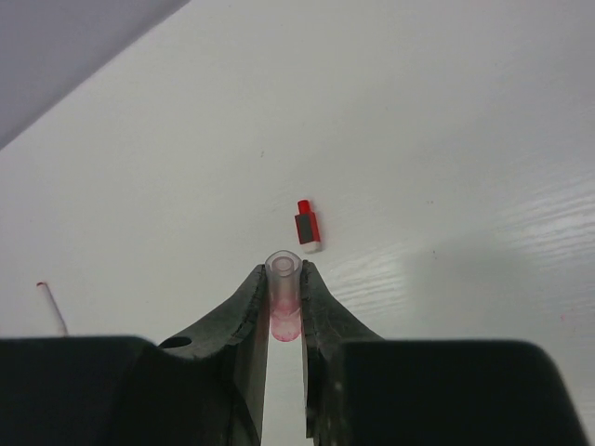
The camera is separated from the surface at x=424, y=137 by 255 mm.
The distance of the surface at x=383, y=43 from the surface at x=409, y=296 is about 189 mm.
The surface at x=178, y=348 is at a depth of 69 mm.
